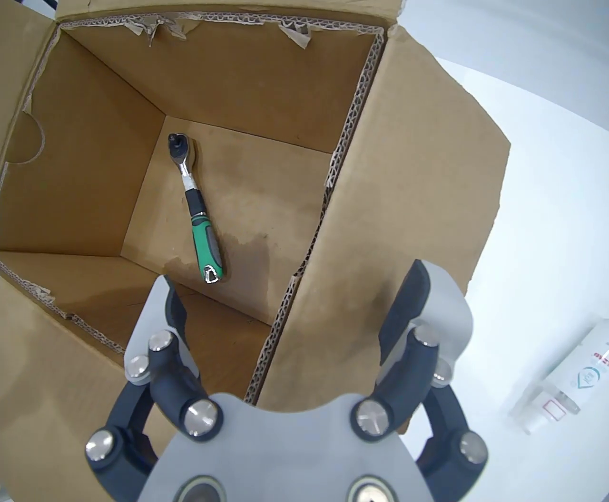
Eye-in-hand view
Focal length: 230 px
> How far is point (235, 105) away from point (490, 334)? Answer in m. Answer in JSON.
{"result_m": 0.361}
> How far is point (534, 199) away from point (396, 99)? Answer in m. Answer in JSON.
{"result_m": 0.240}
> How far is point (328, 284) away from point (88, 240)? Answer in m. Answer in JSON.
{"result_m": 0.340}
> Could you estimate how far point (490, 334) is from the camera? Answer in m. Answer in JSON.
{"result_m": 0.236}
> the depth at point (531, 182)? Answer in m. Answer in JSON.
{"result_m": 0.232}
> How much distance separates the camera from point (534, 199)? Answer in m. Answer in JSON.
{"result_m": 0.231}
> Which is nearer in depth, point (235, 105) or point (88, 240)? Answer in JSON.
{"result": "point (235, 105)"}
